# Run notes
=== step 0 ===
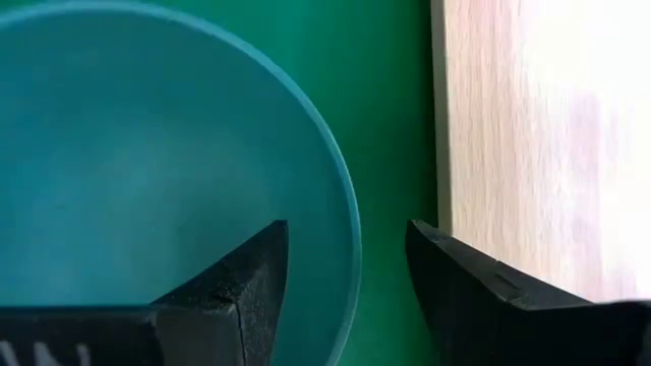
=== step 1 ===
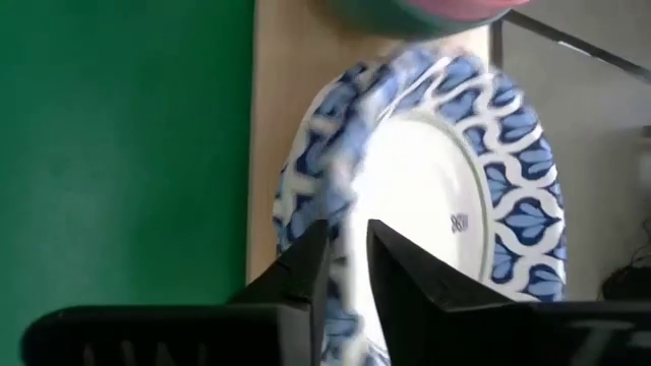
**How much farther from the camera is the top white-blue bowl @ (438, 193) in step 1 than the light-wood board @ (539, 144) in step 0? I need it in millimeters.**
62 mm.

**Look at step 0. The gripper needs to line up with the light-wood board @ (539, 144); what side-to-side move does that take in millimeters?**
Right: 76 mm.

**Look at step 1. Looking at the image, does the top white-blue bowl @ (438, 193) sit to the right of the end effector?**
Yes.

